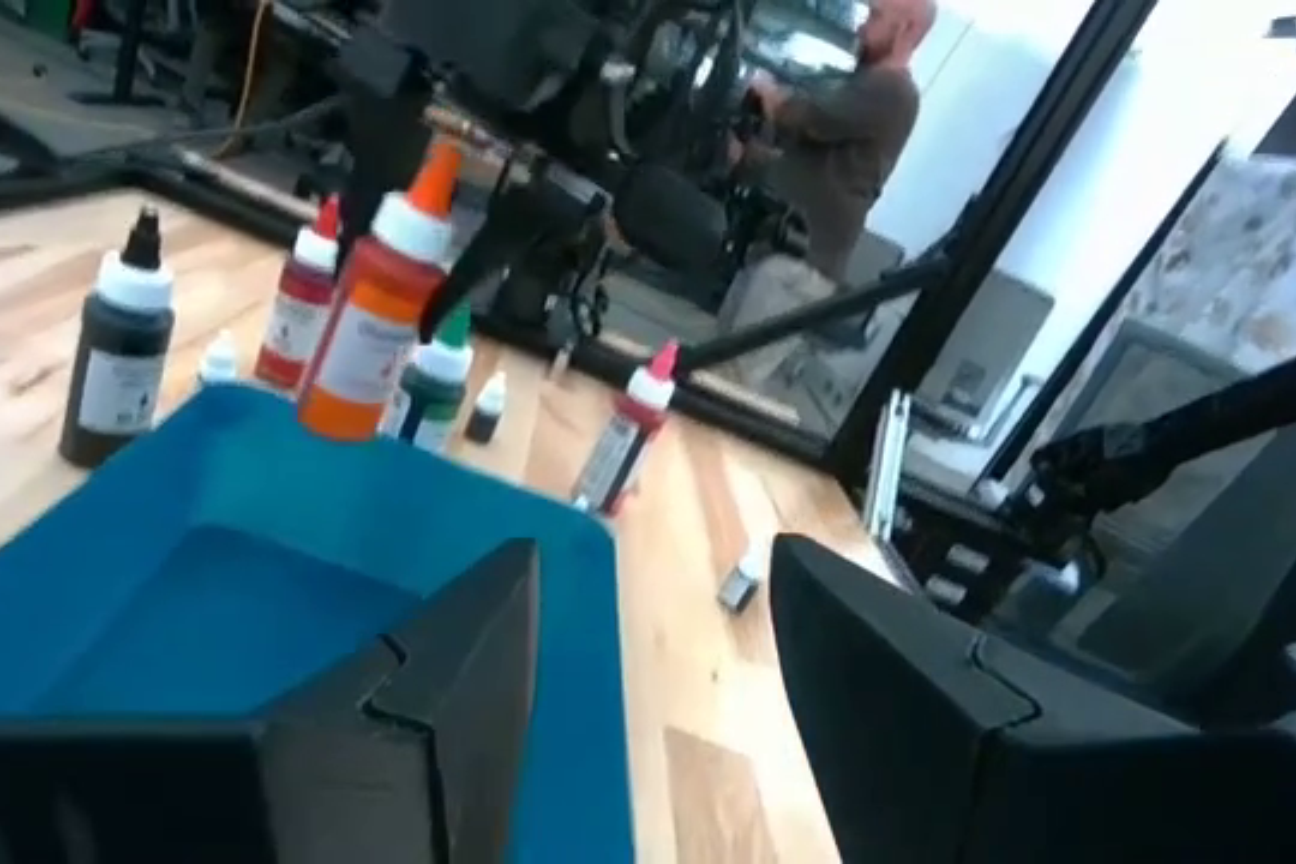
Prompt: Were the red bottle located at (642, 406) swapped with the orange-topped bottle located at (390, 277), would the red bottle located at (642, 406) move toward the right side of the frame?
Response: No.

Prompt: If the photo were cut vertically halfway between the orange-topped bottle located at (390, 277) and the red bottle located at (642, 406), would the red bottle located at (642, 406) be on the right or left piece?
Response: Right.

